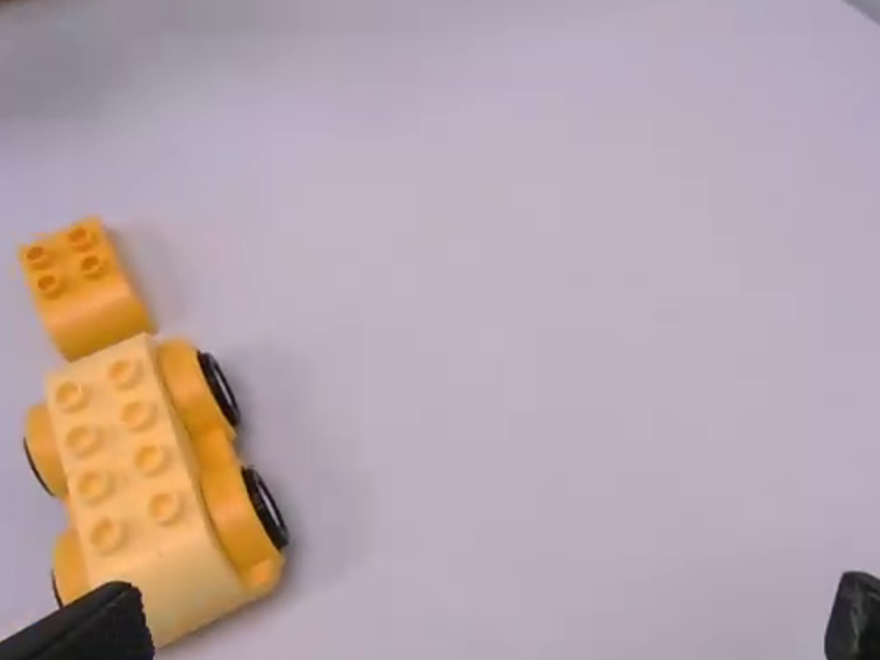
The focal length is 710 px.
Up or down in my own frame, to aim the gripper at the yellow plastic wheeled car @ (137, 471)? down
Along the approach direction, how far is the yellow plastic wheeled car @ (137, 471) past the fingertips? 9.4 centimetres
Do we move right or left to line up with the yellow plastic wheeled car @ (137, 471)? left
